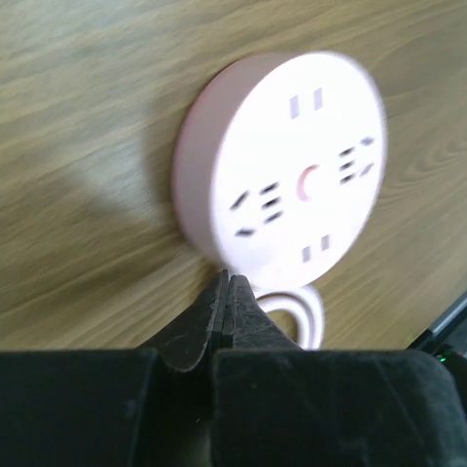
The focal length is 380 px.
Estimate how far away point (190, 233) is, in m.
0.158
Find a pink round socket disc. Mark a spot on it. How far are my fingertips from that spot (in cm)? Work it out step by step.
Where the fingertips would meet: pixel (230, 280), depth ≈ 14.9 cm
Pink round socket disc: pixel (281, 161), depth ≈ 14.4 cm
Forward = object depth - fingertip depth = 14.4 - 14.9 = -0.5 cm
Right of the fingertips ≈ 2.0 cm
Down from the fingertips ≈ -4.5 cm
Total distance = sqrt(forward^2 + right^2 + down^2) = sqrt((-0.5)^2 + 2.0^2 + (-4.5)^2) = 4.9 cm
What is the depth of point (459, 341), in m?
0.437
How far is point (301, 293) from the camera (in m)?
0.211
